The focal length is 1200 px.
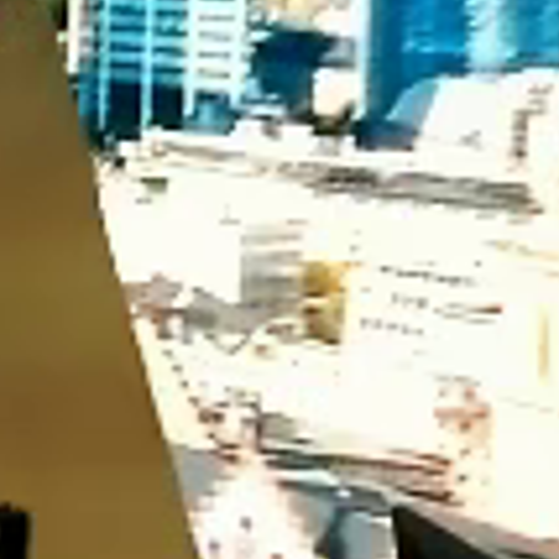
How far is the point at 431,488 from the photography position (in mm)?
346

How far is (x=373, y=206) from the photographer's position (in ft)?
1.117

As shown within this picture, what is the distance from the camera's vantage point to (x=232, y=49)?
0.342m

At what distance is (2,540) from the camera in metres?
0.155

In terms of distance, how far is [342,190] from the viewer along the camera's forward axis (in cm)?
34.2

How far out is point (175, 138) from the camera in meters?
0.348

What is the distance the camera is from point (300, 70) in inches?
13.37

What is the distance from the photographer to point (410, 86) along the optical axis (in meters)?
0.335
